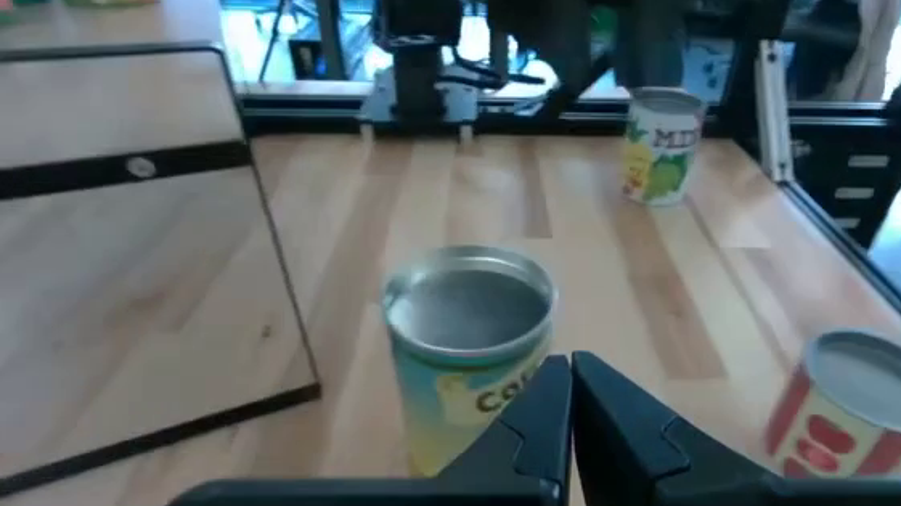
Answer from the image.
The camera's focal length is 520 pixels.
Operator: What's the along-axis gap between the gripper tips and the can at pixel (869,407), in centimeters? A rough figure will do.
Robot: 9 cm ahead.
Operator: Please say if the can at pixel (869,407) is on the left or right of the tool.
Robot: Right, that's it.
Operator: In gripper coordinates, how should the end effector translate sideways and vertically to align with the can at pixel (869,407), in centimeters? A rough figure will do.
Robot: The gripper should go 14 cm right and 7 cm down.
